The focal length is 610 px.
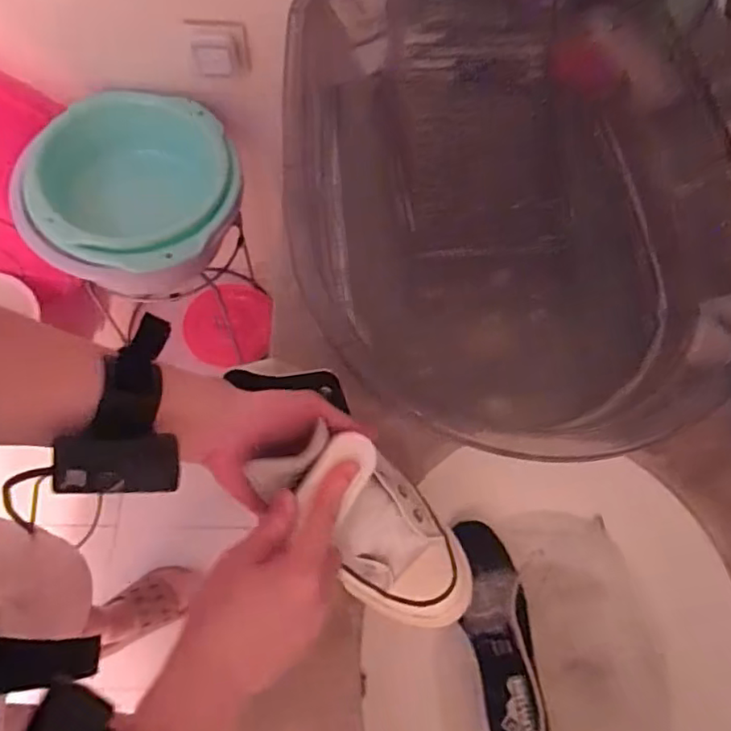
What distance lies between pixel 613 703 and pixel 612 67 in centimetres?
74.8

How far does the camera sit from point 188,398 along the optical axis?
0.417 meters

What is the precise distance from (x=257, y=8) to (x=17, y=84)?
43.0cm

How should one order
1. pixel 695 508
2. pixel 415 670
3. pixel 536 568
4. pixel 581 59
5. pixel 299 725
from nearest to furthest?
pixel 299 725
pixel 695 508
pixel 536 568
pixel 415 670
pixel 581 59

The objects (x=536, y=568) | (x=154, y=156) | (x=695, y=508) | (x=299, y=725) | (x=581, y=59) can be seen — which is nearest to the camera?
(x=299, y=725)

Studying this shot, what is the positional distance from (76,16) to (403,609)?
3.376 feet

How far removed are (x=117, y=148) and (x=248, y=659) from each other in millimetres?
946

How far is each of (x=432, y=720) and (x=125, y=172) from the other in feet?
3.131

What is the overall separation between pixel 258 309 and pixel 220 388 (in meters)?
1.151

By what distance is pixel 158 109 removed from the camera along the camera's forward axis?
104.2 cm

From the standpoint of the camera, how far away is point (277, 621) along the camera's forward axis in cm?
36.4

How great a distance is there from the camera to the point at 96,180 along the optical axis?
1047mm

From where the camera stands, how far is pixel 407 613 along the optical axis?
0.472m

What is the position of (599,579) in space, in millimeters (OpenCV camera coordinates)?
(253, 231, 659)

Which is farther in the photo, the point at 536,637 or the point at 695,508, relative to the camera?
the point at 536,637

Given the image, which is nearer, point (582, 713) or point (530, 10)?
point (582, 713)

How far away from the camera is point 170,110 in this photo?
3.431 feet

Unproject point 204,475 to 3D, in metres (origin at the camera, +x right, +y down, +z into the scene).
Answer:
(-0.333, 0.227, 1.256)

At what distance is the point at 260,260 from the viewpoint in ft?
5.011

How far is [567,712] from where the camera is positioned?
0.626 metres

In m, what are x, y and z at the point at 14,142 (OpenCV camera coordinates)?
(-0.582, -0.371, 1.011)

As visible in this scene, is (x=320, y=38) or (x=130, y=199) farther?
(x=130, y=199)

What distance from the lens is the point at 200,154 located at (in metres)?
1.066
